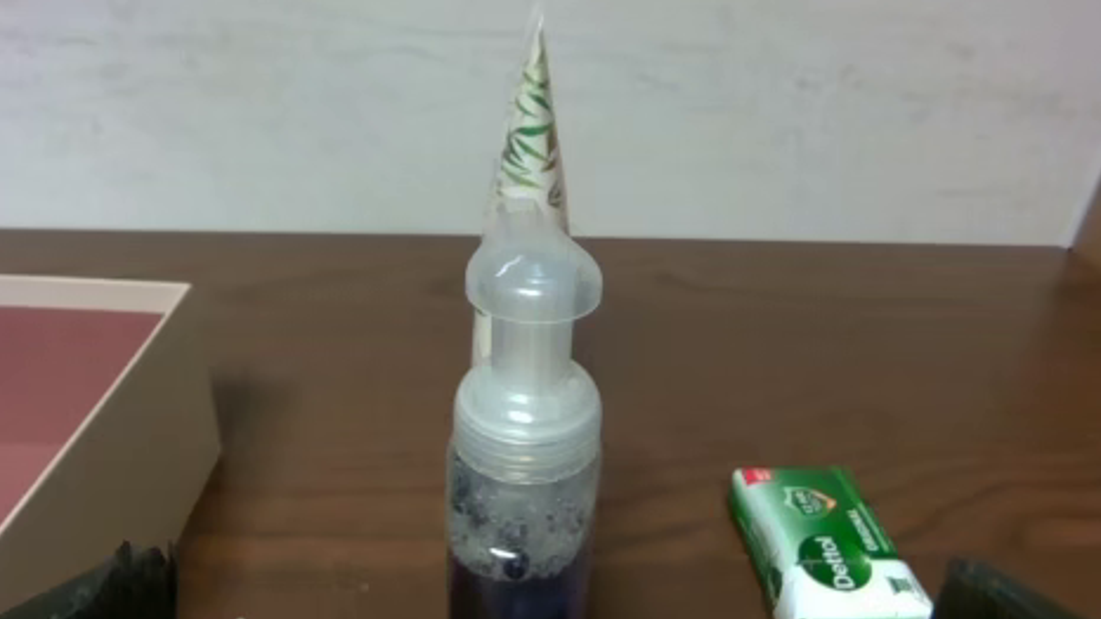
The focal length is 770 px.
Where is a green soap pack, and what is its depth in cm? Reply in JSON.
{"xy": [849, 601], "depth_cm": 28.3}
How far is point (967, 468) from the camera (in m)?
0.40
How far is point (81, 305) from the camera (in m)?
0.33
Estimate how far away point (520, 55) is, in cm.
56.0
